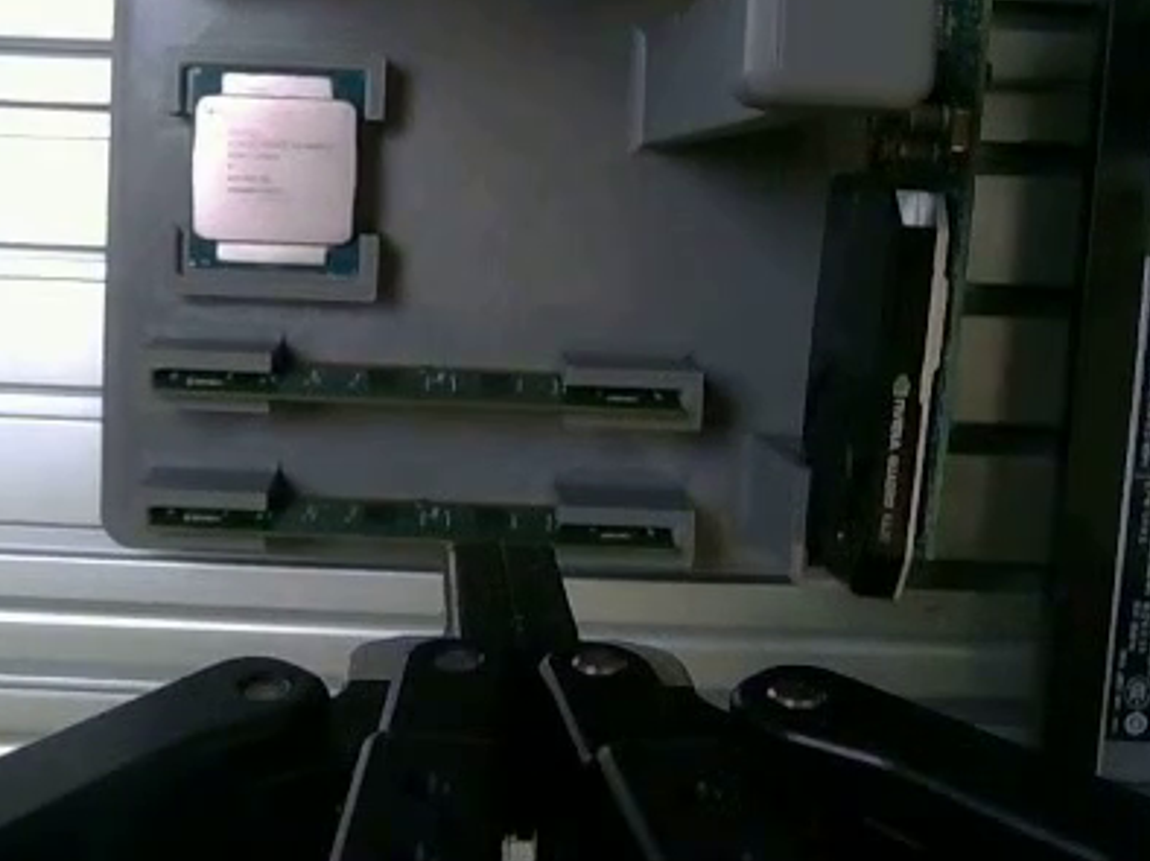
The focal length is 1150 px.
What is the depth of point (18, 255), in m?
0.325
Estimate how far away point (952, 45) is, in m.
0.239
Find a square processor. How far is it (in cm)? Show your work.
Location: (275, 156)
Endpoints: (194, 176), (354, 176)
Size in the image = 354 - 194 = 160 px
Real size ≈ 4.2 cm
Distance = focal length · real size / size in the image = 1150 · 4.2 / 160 = 30.2 cm
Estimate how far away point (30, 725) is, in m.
0.332
